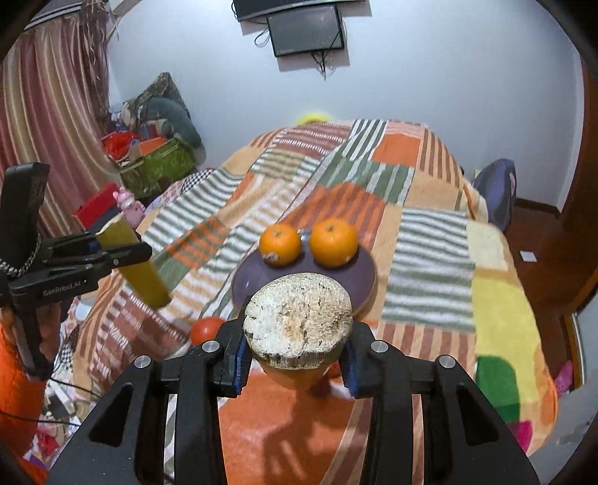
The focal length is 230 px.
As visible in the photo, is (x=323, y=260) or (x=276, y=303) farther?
(x=323, y=260)

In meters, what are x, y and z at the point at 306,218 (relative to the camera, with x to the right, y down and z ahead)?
(0.025, -0.052, 0.415)

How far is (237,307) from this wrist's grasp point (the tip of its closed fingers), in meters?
0.170

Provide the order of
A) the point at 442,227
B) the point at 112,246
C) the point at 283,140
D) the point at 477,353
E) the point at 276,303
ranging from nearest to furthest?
the point at 276,303
the point at 112,246
the point at 477,353
the point at 442,227
the point at 283,140

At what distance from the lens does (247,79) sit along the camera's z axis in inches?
45.29

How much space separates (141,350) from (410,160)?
2.202 feet

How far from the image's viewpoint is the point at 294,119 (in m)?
1.291

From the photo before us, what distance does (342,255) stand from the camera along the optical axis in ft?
0.963

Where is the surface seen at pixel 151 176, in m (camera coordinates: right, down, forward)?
(-0.951, -0.476, 1.296)

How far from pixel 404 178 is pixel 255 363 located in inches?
17.89

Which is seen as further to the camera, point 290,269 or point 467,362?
point 290,269

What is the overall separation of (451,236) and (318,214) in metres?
0.243

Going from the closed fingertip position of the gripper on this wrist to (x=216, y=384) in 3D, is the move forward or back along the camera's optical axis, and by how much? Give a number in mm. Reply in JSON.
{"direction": "back", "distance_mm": 66}

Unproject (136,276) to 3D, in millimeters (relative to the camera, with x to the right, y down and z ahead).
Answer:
(-150, 28, 185)

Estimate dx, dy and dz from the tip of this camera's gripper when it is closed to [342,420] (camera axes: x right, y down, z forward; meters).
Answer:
(0.045, 0.123, 0.035)

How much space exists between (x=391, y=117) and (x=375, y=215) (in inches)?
43.41

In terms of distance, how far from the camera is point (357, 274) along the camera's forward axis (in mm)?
291

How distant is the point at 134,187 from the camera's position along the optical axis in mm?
1382

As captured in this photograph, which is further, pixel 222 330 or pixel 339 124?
pixel 339 124

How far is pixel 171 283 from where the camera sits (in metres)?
0.343

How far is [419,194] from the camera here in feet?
1.424

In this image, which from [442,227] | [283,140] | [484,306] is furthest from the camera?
[283,140]

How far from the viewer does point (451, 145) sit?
1082mm

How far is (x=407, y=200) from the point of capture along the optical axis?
1.434 feet

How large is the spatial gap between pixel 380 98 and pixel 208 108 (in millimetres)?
1137

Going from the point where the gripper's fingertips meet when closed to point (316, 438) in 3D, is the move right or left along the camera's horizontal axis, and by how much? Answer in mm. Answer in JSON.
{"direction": "right", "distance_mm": 21}

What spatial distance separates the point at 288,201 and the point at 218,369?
41.3cm
